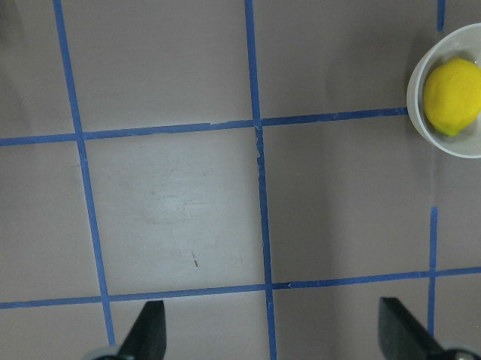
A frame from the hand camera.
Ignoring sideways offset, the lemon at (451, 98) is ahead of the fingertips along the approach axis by 26.1 centimeters.
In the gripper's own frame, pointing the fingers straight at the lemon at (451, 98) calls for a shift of 22.8 centimeters to the right and 12.5 centimeters up.
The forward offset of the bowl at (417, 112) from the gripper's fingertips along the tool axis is 25.1 centimeters.
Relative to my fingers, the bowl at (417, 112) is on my right.
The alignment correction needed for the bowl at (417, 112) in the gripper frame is 18.4 centimeters to the right and 10.8 centimeters up.
